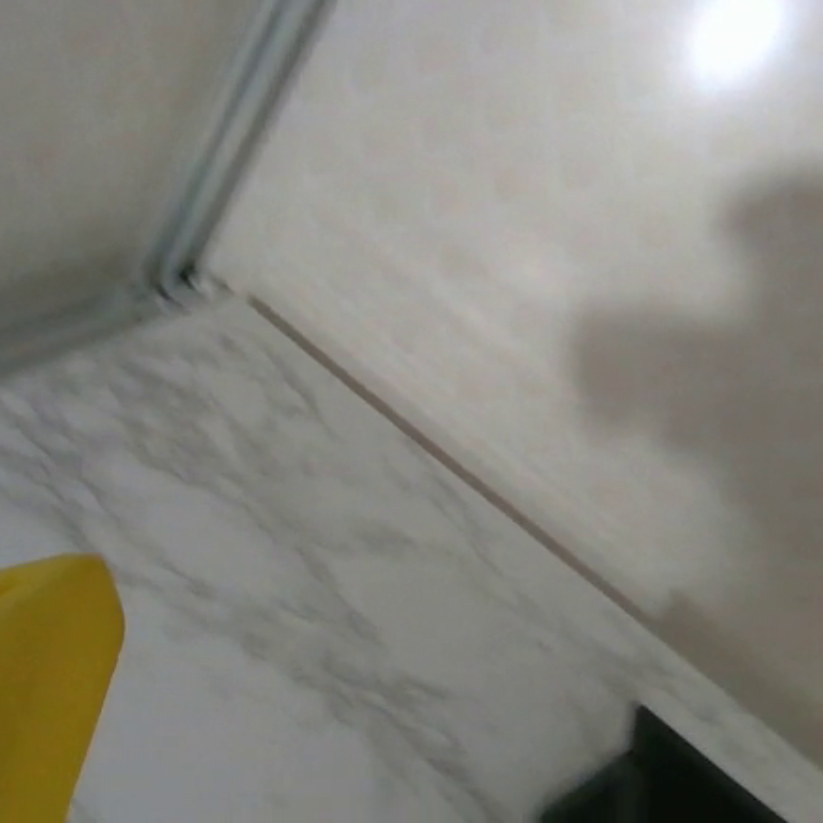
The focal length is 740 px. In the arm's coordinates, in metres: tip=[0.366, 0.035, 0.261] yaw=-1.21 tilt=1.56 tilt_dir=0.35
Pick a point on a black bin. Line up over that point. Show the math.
Black bin: pixel (654, 786)
Spot straight below the gripper: below the image
Offset right in the image ~ 0.206 m
Offset up in the image ~ 0.126 m
Image right, in the arm's axes = (cos(yaw), sin(yaw)) = (cos(-1.21), sin(-1.21)) = (0.353, -0.936)
Image up, in the arm's axes = (-sin(yaw), cos(yaw)) = (0.936, 0.353)
Move = offset right * image right + offset up * image up = 0.206 * (0.353, -0.936) + 0.126 * (0.936, 0.353) = (0.191, -0.148) m
New position = tip + move = (0.366, 0.035) + (0.191, -0.148) = (0.557, -0.113) m
Length of the move = sqrt(0.191**2 + (-0.148)**2) = 0.242 m
Lined up before the move (within 0.02 m)? 0.242 >= 0.02, so no
